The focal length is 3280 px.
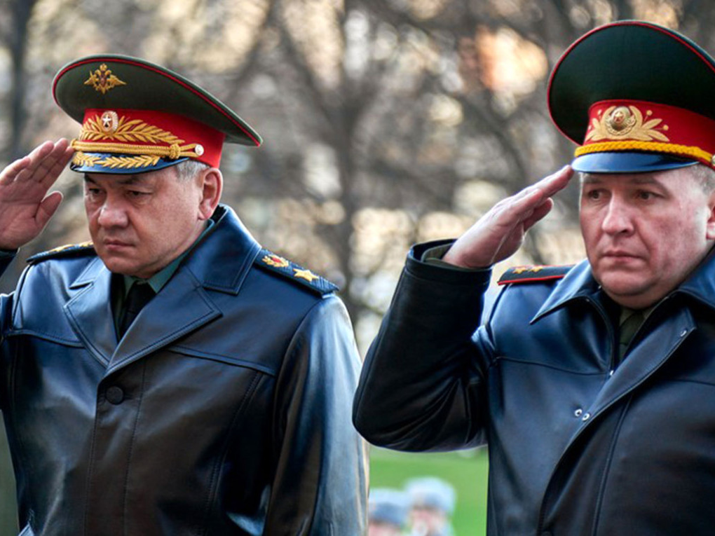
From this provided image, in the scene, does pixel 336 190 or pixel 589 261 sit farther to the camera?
pixel 336 190

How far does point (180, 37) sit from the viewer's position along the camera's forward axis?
33.1 meters

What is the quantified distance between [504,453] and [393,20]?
22334 millimetres

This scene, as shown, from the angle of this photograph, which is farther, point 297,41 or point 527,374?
point 297,41

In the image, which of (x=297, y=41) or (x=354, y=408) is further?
(x=297, y=41)

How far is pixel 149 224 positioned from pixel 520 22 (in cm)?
1704

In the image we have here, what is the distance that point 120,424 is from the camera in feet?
29.3

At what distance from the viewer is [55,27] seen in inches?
1144

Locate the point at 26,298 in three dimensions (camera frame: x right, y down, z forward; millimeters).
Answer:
(-977, 91, 9696)

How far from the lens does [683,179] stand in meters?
7.92

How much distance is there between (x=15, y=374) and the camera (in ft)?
31.0

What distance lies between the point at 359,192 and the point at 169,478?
2515 centimetres

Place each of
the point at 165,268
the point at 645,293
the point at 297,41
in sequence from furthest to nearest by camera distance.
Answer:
1. the point at 297,41
2. the point at 165,268
3. the point at 645,293

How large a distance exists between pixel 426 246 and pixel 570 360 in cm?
51

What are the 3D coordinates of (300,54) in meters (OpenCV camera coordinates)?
(-0.58, -2.17, 33.31)

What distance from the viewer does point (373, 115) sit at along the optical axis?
112ft

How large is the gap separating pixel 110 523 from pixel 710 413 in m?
1.98

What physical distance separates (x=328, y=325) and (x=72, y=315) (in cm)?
77

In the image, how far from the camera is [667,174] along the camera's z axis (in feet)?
25.9

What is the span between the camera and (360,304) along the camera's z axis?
32.8 meters

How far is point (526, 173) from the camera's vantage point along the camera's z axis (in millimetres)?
25135

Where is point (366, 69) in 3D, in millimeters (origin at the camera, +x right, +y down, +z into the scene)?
(89, -2026, 33408)

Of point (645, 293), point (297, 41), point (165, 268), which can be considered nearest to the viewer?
point (645, 293)
